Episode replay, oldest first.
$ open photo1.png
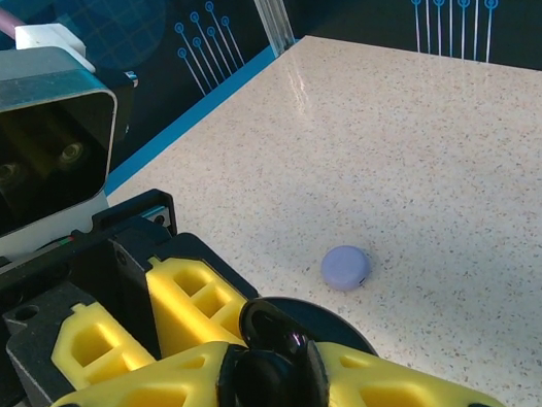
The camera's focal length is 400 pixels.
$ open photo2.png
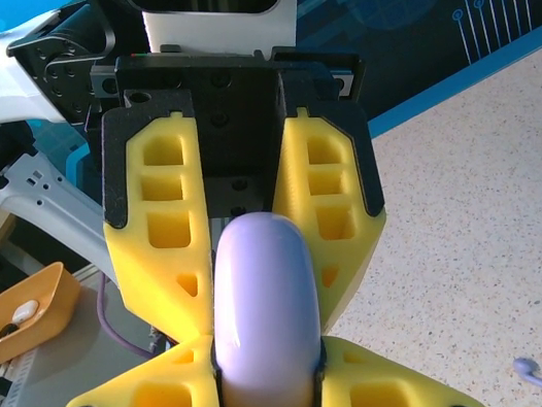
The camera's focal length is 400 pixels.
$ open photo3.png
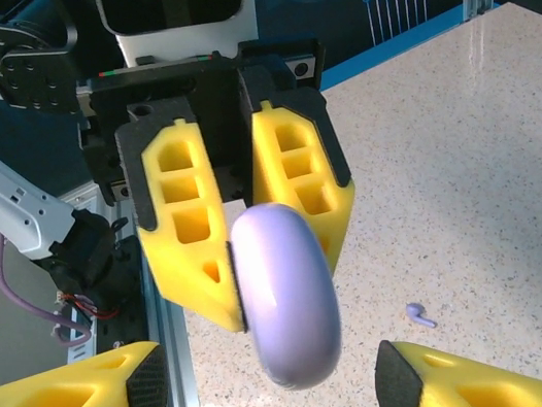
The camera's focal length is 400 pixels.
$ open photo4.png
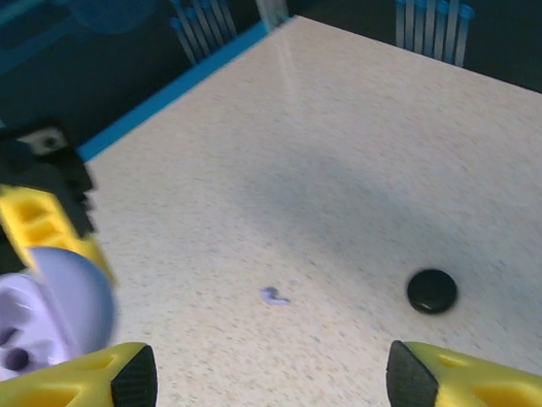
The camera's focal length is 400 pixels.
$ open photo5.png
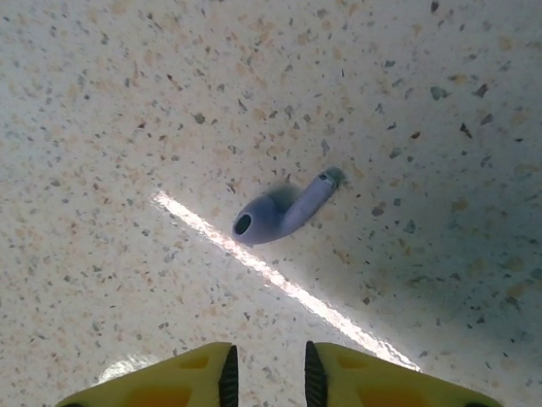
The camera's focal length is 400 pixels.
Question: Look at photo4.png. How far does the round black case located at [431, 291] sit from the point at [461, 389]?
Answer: 36.1cm

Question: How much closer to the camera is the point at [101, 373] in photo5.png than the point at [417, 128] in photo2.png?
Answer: 51.2cm

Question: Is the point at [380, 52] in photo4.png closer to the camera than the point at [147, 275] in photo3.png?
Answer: No

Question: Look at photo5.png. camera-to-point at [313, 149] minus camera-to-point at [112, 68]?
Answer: -2.1cm

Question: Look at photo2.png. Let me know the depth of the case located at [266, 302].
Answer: 7.0cm

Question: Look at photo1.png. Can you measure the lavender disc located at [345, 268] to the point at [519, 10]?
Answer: 39.8cm

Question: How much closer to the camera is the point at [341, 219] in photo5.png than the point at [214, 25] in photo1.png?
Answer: 66.3cm

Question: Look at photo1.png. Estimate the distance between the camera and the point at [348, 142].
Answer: 56.7cm

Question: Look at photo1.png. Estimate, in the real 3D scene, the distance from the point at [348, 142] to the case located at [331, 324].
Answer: 48.6cm

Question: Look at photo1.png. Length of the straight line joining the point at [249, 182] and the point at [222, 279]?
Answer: 44.6cm

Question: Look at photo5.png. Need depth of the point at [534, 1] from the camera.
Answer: 9.4cm

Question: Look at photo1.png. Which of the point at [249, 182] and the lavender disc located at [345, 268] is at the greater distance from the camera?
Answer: The point at [249, 182]

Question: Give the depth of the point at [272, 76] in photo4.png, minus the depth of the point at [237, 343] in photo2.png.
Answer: 66.5cm

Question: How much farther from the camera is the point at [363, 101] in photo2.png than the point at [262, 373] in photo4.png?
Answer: 35.6cm

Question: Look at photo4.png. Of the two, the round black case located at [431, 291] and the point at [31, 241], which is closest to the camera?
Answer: The point at [31, 241]

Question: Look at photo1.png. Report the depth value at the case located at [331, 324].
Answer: 10.5cm

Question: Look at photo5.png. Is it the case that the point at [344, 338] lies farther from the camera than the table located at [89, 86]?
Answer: No

